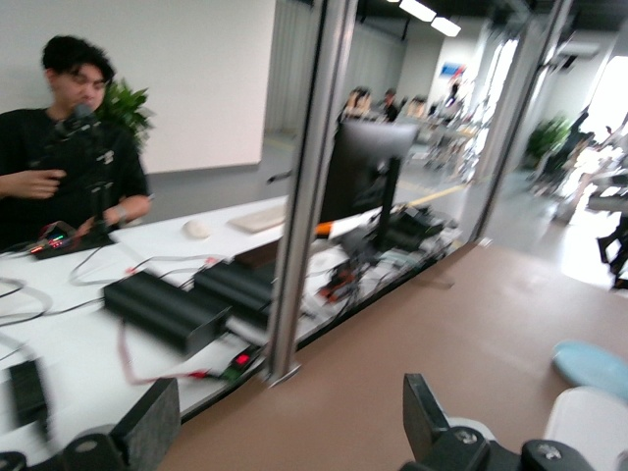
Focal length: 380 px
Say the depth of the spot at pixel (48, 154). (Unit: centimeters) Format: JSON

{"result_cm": 104.2}

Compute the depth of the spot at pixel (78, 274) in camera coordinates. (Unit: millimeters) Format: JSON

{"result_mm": 868}

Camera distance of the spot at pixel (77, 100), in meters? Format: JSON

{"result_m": 1.100}

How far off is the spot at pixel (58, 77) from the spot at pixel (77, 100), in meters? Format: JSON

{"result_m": 0.071}

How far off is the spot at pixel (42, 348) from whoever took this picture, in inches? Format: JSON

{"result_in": 25.5}

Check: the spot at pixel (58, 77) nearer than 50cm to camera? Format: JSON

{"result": false}

